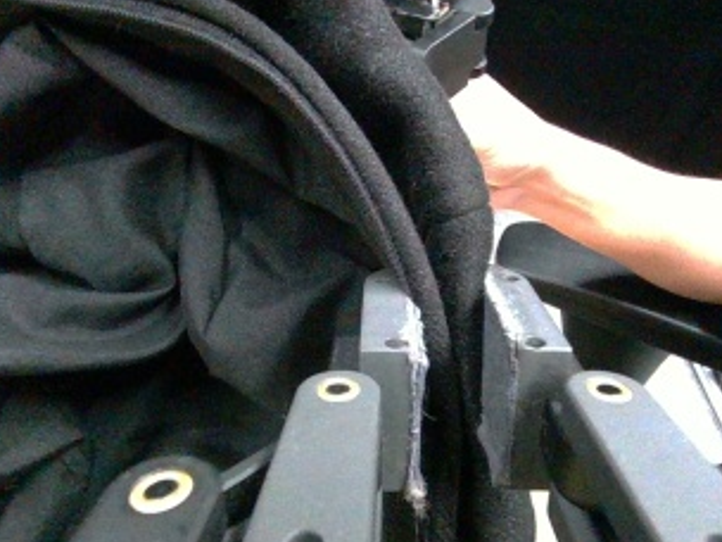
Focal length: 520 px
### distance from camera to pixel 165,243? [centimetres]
15 cm

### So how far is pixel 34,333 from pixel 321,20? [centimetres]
11 cm

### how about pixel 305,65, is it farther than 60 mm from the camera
yes

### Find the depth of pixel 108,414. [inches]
7 in

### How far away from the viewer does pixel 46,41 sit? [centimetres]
12 cm

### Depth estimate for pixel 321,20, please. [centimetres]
10 cm

